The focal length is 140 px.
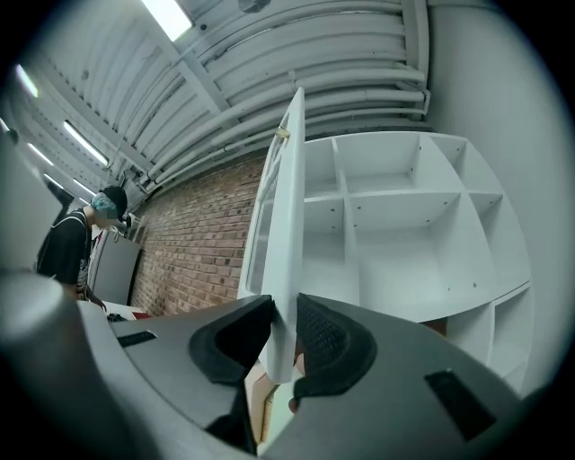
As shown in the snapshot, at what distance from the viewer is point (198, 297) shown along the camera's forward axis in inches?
29.35

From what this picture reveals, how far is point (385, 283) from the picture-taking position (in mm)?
424

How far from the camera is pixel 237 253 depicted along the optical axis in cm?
78.3

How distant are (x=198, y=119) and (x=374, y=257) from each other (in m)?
2.120

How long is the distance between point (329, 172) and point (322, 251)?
398 millimetres

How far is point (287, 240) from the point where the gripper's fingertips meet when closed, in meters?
0.044

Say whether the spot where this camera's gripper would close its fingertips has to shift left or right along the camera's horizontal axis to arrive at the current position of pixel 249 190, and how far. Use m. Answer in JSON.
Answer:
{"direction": "left", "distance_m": 0.274}

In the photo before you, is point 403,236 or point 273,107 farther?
point 273,107

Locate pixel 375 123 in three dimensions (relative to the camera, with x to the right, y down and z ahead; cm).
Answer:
(77.1, -90.5, 87.9)

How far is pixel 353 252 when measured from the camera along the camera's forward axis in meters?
0.281

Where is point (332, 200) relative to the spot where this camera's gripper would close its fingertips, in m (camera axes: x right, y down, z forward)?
(0.139, -0.130, 0.262)

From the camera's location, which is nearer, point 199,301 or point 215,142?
point 199,301

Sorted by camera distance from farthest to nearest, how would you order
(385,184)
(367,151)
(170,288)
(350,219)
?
(170,288)
(385,184)
(367,151)
(350,219)

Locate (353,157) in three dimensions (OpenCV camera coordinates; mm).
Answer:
(308, -322, 545)

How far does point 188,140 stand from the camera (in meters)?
1.070

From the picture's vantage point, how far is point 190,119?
117.4 cm

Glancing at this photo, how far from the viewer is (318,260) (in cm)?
54.8

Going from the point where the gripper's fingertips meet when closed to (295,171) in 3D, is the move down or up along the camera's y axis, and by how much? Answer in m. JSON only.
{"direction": "up", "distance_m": 0.113}

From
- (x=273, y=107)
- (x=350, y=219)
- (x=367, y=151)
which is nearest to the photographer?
(x=350, y=219)

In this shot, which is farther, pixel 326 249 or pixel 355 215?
pixel 326 249

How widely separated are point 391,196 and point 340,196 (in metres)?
0.148

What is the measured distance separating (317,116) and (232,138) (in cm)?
80.3

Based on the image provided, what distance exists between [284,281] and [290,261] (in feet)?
0.059

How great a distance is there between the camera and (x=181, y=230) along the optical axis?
44.30 inches

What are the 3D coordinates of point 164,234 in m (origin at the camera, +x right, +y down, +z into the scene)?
(-1.377, 0.070, 1.243)

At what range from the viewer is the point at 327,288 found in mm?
490

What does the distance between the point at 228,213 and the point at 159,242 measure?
1.103 meters
